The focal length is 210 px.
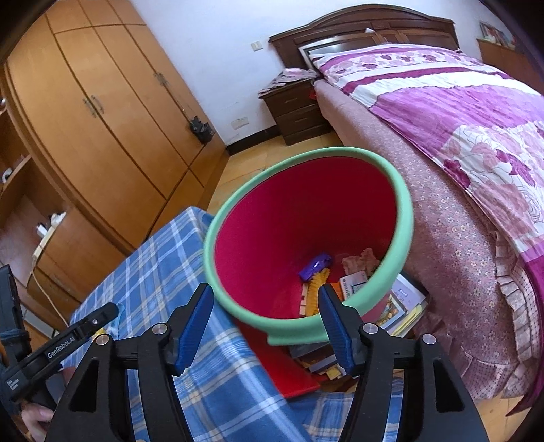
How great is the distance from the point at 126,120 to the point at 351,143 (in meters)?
1.248

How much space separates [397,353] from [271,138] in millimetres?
2226

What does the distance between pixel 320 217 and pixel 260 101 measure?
1.869 m

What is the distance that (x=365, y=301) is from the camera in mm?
143

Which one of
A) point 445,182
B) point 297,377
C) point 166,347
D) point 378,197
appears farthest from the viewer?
point 445,182

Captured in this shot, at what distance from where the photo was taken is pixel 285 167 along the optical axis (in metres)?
0.306

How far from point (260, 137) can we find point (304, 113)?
0.642 metres

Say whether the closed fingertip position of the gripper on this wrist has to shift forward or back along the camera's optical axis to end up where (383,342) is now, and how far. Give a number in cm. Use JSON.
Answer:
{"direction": "back", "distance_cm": 6.6}

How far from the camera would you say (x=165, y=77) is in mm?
1272

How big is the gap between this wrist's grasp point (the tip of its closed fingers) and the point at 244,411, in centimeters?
11.9

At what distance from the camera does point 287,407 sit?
0.135m

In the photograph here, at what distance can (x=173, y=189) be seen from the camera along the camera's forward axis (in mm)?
1256

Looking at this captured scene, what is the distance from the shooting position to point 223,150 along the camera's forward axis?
2.051 meters

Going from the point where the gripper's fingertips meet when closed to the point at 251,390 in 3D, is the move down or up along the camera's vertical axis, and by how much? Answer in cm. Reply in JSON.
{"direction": "down", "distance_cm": 10.0}

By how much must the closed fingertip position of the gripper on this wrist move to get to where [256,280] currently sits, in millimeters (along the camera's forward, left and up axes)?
(210, 18, -41)

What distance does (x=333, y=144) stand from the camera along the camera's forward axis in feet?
4.755

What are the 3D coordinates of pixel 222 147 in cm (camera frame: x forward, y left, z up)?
(203.2, 46.7, 89.0)

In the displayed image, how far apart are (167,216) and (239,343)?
113.9 centimetres

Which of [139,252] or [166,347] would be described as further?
[139,252]

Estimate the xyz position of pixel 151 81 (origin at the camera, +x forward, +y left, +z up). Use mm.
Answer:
(1127, 897, 1178)

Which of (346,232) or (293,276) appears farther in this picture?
(293,276)

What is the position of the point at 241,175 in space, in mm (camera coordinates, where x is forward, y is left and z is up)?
(1729, 216, 484)

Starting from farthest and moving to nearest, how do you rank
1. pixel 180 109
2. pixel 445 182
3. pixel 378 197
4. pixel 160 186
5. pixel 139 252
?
pixel 180 109 → pixel 160 186 → pixel 139 252 → pixel 445 182 → pixel 378 197

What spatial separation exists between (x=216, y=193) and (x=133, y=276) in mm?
1414

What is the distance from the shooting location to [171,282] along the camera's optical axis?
0.292 meters

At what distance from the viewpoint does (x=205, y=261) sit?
0.245 metres
